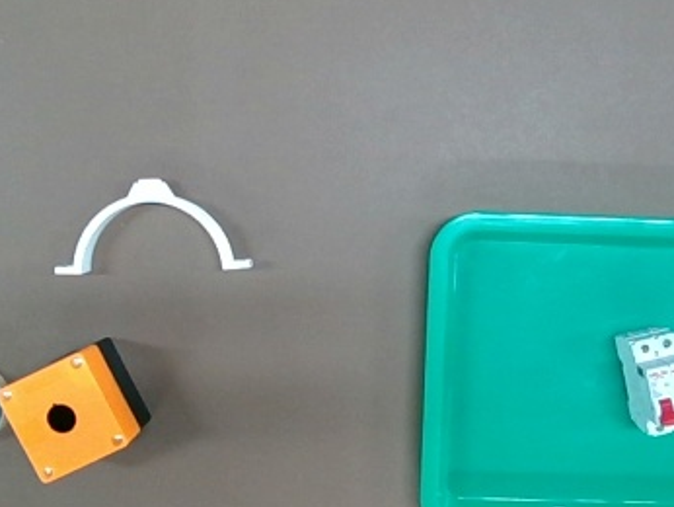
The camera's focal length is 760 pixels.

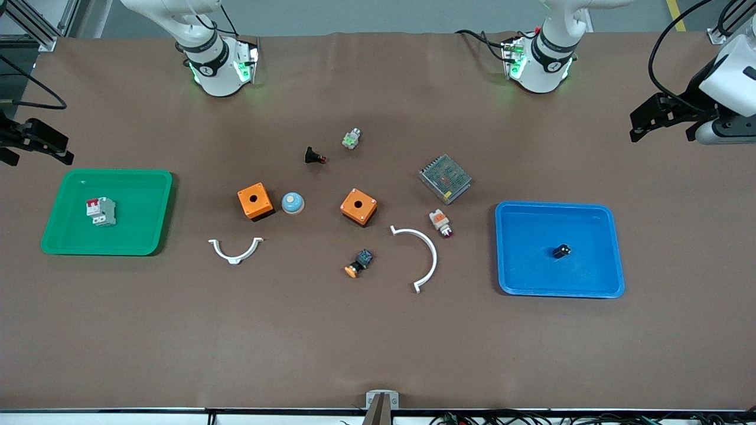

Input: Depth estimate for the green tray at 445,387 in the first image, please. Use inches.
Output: about 24 inches
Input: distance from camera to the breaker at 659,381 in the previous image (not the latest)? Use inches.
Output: about 21 inches
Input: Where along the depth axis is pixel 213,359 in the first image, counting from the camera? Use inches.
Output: about 24 inches
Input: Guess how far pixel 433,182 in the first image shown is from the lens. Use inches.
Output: about 24 inches
